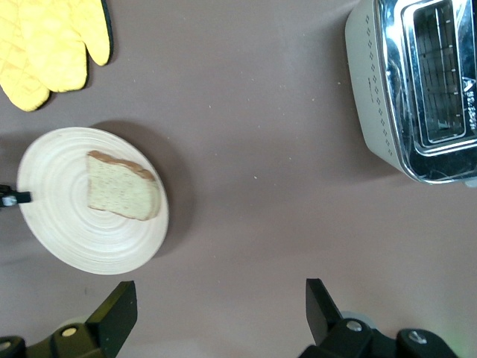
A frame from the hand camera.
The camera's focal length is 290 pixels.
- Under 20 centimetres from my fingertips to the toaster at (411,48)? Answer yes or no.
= No.
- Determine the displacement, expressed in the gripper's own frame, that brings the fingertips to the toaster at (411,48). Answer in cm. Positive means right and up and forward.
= [18.7, 17.8, 14.7]
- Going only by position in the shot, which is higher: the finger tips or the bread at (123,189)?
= The bread at (123,189).
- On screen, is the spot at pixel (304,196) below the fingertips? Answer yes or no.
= No.
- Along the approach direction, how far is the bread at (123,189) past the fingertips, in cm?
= 39.6
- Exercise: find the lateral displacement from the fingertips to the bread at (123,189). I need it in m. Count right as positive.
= -0.212
